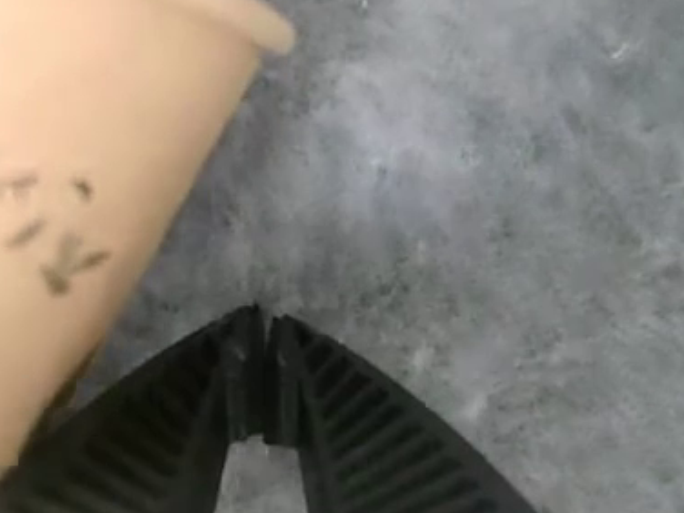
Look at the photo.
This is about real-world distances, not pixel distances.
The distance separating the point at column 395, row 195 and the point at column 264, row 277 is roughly 2.3 cm.
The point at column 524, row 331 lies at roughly 12.8 cm from the camera.
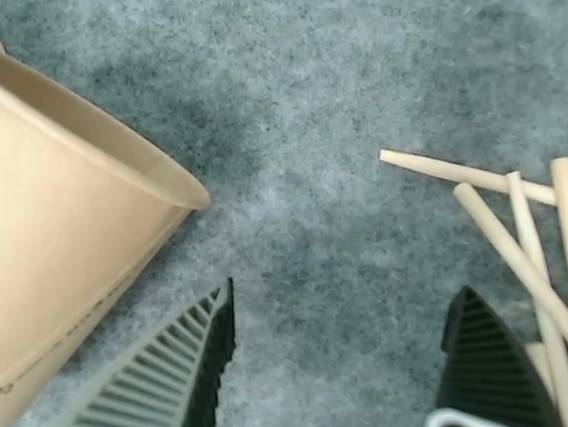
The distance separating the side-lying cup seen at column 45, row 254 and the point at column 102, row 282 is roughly 1.5 cm.
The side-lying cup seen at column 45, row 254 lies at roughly 9.2 cm from the camera.
